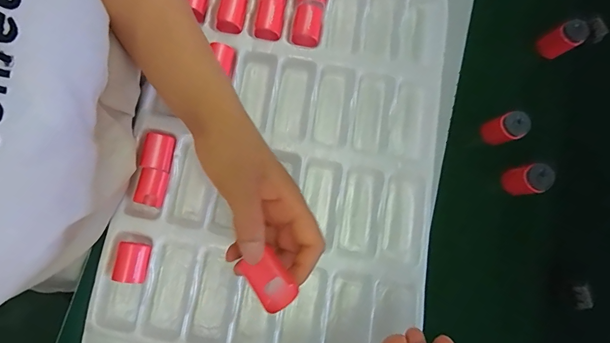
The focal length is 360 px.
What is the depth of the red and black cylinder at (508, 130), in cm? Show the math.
Endpoints: (479, 135), (531, 120)
True size ≈ 5.9 cm
Size in the image = √((531 - 479)² + (135 - 120)²) = 54 px
Depth = focal length · true size / size in the image = 360 · 5.9 / 54 = 39.3 cm
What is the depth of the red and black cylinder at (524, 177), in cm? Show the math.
Endpoints: (500, 182), (555, 176)
True size ≈ 6.1 cm
Size in the image = √((555 - 500)² + (182 - 176)²) = 55 px
Depth = focal length · true size / size in the image = 360 · 6.1 / 55 = 39.9 cm
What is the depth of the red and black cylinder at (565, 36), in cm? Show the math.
Endpoints: (537, 52), (588, 25)
True size ≈ 6.8 cm
Size in the image = √((588 - 537)² + (52 - 25)²) = 58 px
Depth = focal length · true size / size in the image = 360 · 6.8 / 58 = 42.2 cm
